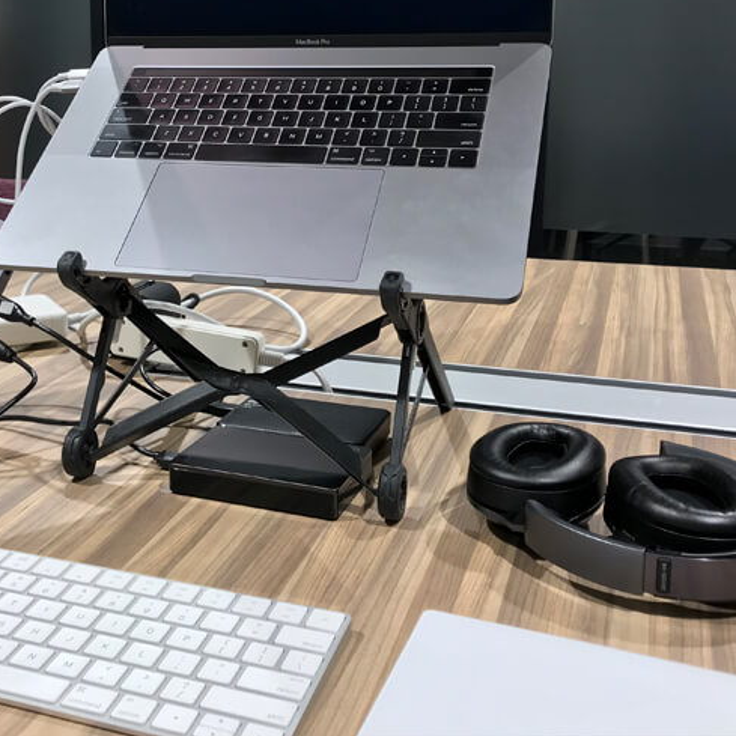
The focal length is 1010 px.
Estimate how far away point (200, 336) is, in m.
0.938
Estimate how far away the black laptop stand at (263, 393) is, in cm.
73.9
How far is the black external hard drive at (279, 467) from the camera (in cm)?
70.3
